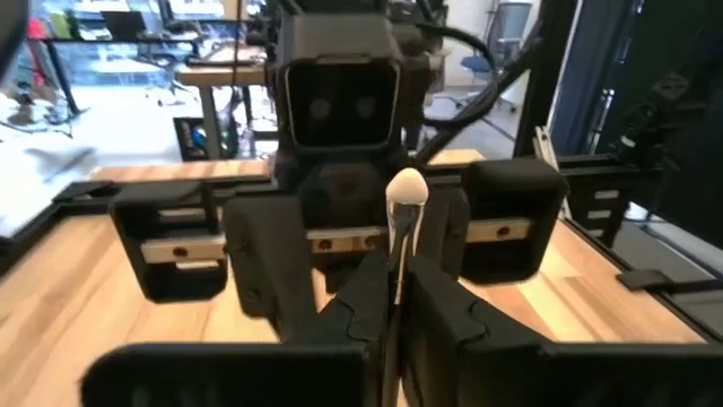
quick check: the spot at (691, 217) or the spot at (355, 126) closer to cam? the spot at (355, 126)
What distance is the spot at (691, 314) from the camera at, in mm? approximately 375 millimeters
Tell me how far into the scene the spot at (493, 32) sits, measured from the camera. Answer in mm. approximately 3557 millimeters
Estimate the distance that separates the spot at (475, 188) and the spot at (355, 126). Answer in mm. approximately 58 millimeters
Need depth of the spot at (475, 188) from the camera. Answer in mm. approximately 156 millimeters
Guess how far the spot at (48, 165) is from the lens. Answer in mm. approximately 2675 millimeters
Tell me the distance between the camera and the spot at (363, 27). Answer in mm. approximately 154 millimeters
